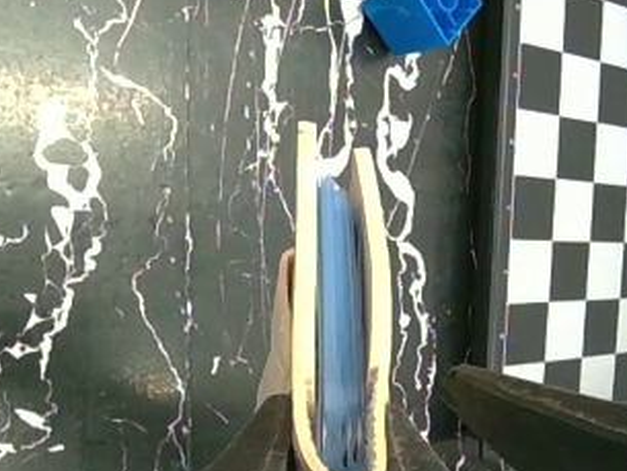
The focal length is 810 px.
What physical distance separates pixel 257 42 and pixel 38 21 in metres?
0.10

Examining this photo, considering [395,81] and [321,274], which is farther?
[395,81]

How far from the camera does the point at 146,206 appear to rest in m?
0.34

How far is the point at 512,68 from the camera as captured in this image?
44.1 cm

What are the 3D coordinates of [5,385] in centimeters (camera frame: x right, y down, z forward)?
(-11.9, 5.8, 31.0)

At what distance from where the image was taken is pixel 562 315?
47.3cm

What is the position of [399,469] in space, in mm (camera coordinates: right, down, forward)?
(12, 31, 105)

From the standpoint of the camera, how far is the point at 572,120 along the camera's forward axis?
1.549 feet

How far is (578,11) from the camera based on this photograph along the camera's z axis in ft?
1.54

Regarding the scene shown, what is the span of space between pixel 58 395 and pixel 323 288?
227mm

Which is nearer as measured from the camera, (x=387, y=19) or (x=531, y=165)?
(x=387, y=19)

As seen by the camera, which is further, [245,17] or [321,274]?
[245,17]

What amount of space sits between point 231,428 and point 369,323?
259 mm

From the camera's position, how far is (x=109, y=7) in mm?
334

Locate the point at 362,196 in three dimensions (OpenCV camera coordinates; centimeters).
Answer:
(0.9, -0.6, 14.0)

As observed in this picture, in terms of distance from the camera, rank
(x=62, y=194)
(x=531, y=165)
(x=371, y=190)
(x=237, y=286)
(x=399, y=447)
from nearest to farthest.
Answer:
(x=399, y=447) < (x=371, y=190) < (x=62, y=194) < (x=237, y=286) < (x=531, y=165)

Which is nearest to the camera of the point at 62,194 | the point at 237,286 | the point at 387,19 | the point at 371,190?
the point at 371,190

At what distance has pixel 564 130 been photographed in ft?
1.53

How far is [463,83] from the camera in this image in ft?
1.48

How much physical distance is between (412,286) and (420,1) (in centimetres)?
14.5

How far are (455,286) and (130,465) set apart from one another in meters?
0.20

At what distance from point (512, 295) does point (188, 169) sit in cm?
20.0

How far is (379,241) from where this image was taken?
135mm
